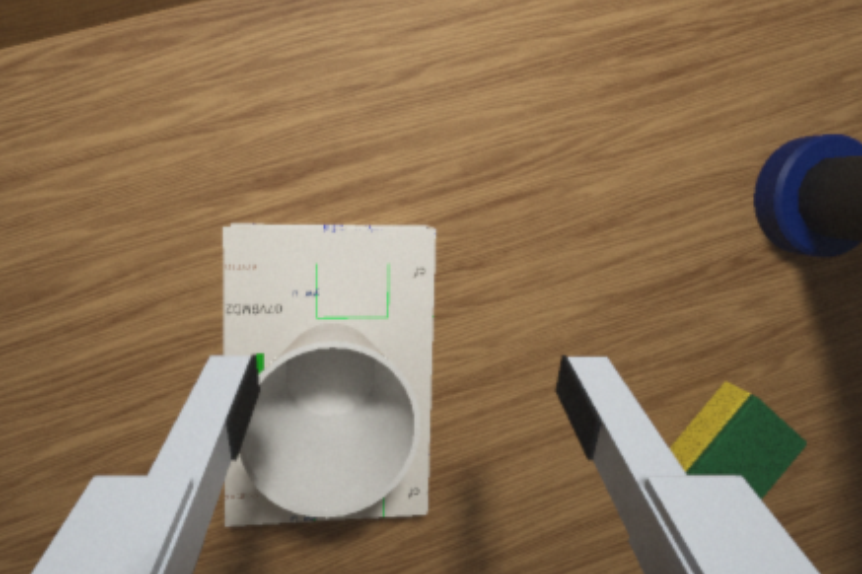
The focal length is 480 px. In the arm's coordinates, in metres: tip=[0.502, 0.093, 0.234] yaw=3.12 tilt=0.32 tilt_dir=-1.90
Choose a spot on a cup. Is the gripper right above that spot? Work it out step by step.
Cup: at (330, 425)
Going straight down, the gripper lands at: (375, 289)
Error right in the picture ≈ -0.029 m
Error up in the picture ≈ -0.084 m
Picture right, in the arm's axes = (cos(yaw), sin(yaw)) = (cos(3.12), sin(3.12)) = (-1.000, 0.022)
Picture up, in the arm's axes = (-sin(yaw), cos(yaw)) = (-0.022, -1.000)
Move = error right * picture right + error up * picture up = -0.029 * (-1.000, 0.022) + (-0.084) * (-0.022, -1.000) = (0.031, 0.083) m
Target = tip + move = (0.502, 0.093) + (0.031, 0.083) = (0.533, 0.176) m
Length of the move = sqrt(0.031^2 + 0.083^2) = 0.089 m
Lined up (within 0.02 m)? 0.089 >= 0.02, so no
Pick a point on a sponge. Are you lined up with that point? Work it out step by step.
Sponge: at (738, 440)
Going straight down, the gripper lands at: (375, 289)
Error right in the picture ≈ 0.261 m
Error up in the picture ≈ -0.113 m
Picture right, in the arm's axes = (cos(yaw), sin(yaw)) = (cos(3.12), sin(3.12)) = (-1.000, 0.022)
Picture up, in the arm's axes = (-sin(yaw), cos(yaw)) = (-0.022, -1.000)
Move = error right * picture right + error up * picture up = 0.261 * (-1.000, 0.022) + (-0.113) * (-0.022, -1.000) = (-0.259, 0.119) m
Target = tip + move = (0.502, 0.093) + (-0.259, 0.119) = (0.243, 0.212) m
Length of the move = sqrt((-0.259)^2 + 0.119^2) = 0.285 m
Lined up (within 0.02 m)? 0.285 >= 0.02, so no
